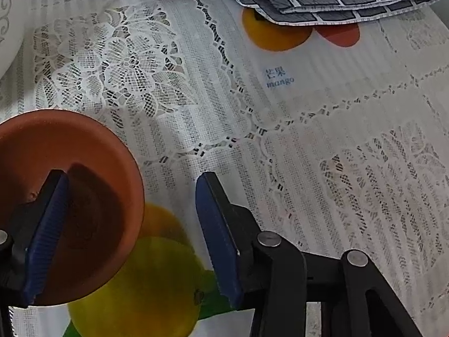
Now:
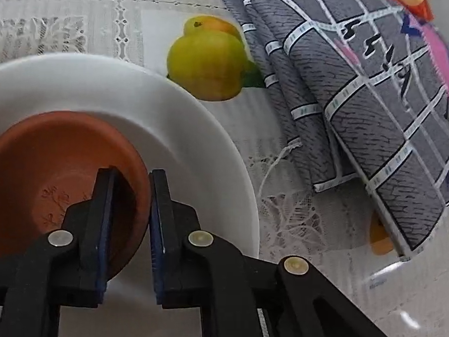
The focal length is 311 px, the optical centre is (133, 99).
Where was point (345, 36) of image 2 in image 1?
out of view
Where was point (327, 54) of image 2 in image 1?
out of view
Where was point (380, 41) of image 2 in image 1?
out of view
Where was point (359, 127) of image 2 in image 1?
out of view
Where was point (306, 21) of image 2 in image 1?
out of view
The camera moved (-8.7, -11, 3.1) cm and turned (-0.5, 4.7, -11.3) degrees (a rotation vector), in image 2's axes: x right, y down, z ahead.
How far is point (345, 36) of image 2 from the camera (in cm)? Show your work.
Same point in image 1: out of view, so can't triangulate
Estimated depth ~ 16.7 cm
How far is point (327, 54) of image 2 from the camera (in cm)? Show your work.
Same point in image 1: out of view, so can't triangulate
Estimated depth ~ 13.7 cm
